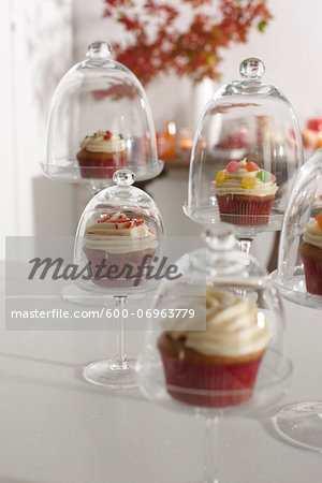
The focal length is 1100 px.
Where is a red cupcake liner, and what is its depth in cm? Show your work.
Pixel: (210, 382)
Edge pixels: (165, 379), (253, 384)
Apparent span = √((253 − 165)² + (384 − 379)²) = 88 px
Actual span ≈ 5.9 cm
Distance = focal length × actual span ÷ apparent span = 1100 × 5.9 ÷ 88 = 73.8 cm
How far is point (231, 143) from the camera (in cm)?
129.7
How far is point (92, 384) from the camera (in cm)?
102.1
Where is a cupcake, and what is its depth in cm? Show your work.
Pixel: (216, 352)
Edge pixels: (180, 400), (253, 303)
Apparent span = √((253 − 180)² + (400 − 303)²) = 121 px
Actual span ≈ 8.2 cm
Distance = focal length × actual span ÷ apparent span = 1100 × 8.2 ÷ 121 = 74.5 cm
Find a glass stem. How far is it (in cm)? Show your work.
Pixel: (120, 335)
Edge pixels: (120, 295), (120, 369)
Apparent span = 369 − 295 = 74 px
Actual span ≈ 7.3 cm
Distance = focal length × actual span ÷ apparent span = 1100 × 7.3 ÷ 74 = 108.5 cm
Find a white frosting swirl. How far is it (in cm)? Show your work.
Pixel: (227, 326)
Edge pixels: (166, 331), (267, 324)
Apparent span = √((267 − 166)² + (331 − 324)²) = 101 px
Actual span ≈ 6.8 cm
Distance = focal length × actual span ÷ apparent span = 1100 × 6.8 ÷ 101 = 74.1 cm
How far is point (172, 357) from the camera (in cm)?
74.2
